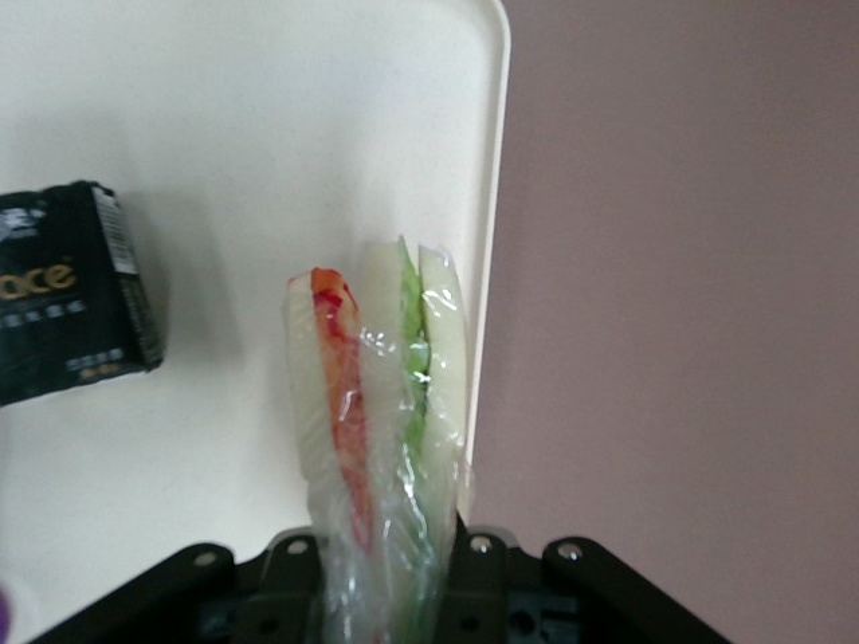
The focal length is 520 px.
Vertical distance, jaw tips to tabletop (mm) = 85
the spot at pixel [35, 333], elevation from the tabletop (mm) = 30
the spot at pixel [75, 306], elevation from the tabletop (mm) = 29
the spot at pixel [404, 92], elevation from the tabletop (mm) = 0
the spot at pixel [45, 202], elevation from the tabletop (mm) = 28
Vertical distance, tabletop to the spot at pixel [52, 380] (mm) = 29
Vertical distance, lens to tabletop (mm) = 235
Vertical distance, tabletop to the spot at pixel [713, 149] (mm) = 0
